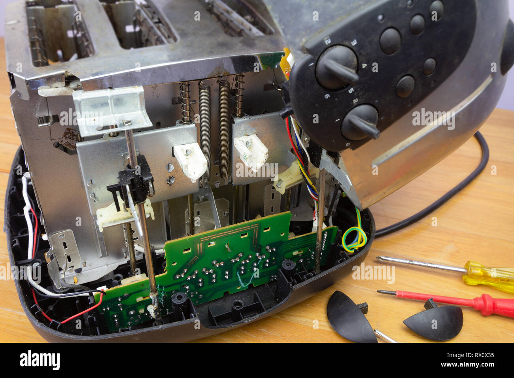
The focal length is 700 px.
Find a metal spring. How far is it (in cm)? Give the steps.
Pixel: (224, 127)
Edges: (224, 80), (224, 178)
Size in pixels = 178 - 80 = 98 px
Real size ≈ 8.0 cm
Distance from the camera = focal length × real size / size in pixels = 700 × 8.0 / 98 = 57.1 cm
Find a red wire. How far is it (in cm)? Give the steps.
Pixel: (32, 289)
Edges: (30, 208), (72, 318)
Size in pixels = √((72 - 30)² + (318 - 208)²) = 118 px
Real size ≈ 9.1 cm
Distance from the camera = focal length × real size / size in pixels = 700 × 9.1 / 118 = 54.0 cm
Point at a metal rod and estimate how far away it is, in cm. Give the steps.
Pixel: (142, 229)
Edges: (125, 122), (159, 323)
Size in pixels = √((159 - 125)² + (323 - 122)²) = 204 px
Real size ≈ 14.9 cm
Distance from the camera = focal length × real size / size in pixels = 700 × 14.9 / 204 = 51.1 cm
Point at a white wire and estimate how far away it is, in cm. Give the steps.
Pixel: (27, 217)
Edges: (23, 175), (31, 257)
Size in pixels = √((31 - 23)² + (257 - 175)²) = 82 px
Real size ≈ 7.2 cm
Distance from the camera = focal length × real size / size in pixels = 700 × 7.2 / 82 = 61.5 cm
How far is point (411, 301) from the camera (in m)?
0.608
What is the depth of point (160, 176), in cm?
55.4
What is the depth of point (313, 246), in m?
0.620
